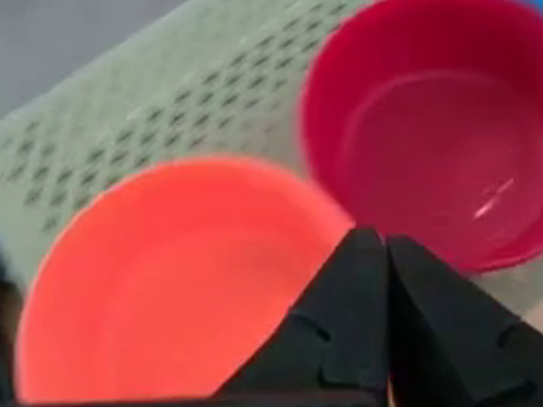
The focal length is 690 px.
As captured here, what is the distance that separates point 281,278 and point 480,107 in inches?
4.57

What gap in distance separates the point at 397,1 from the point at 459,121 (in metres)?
0.060

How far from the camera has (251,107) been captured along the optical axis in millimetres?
330

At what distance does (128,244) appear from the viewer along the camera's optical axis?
262 mm

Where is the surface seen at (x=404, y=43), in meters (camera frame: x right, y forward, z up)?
(0.057, 0.287, 0.069)

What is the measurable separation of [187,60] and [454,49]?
13.4 centimetres

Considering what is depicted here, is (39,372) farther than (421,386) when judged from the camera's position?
Yes

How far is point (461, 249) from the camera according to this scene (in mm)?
280

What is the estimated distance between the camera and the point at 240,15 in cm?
35.2

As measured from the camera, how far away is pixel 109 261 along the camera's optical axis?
0.260 metres

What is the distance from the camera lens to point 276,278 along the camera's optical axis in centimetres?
25.9

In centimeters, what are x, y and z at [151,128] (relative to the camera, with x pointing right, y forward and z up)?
(-5.6, 33.1, 3.7)

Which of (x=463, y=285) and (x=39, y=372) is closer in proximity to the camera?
(x=463, y=285)

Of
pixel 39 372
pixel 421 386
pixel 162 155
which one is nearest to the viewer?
pixel 421 386

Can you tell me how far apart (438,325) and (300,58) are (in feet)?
0.908

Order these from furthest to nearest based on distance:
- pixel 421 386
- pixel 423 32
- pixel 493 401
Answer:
pixel 423 32, pixel 421 386, pixel 493 401

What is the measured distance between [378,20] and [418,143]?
6.0 centimetres

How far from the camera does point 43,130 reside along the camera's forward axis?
0.339 meters

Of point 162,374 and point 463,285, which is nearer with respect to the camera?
point 463,285

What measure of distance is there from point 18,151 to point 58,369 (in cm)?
13.2

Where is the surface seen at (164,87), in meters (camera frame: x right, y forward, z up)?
(-0.052, 0.340, 0.057)

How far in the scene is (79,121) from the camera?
0.338 meters

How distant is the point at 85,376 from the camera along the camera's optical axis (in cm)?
24.9
